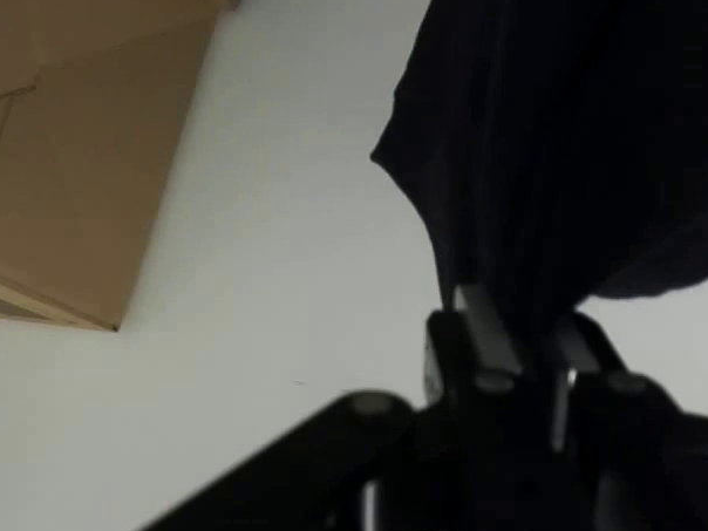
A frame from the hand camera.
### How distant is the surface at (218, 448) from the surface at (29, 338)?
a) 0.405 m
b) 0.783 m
a) 0.405 m

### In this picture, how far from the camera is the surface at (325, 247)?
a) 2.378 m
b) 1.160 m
b) 1.160 m

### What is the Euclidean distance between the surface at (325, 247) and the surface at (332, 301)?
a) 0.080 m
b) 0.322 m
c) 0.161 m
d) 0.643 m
a) 0.080 m

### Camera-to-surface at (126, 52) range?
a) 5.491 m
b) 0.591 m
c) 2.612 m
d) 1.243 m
d) 1.243 m

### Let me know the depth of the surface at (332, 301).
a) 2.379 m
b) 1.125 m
b) 1.125 m

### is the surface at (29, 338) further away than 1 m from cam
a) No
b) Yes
b) Yes

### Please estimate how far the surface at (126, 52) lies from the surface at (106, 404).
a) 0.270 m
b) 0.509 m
b) 0.509 m

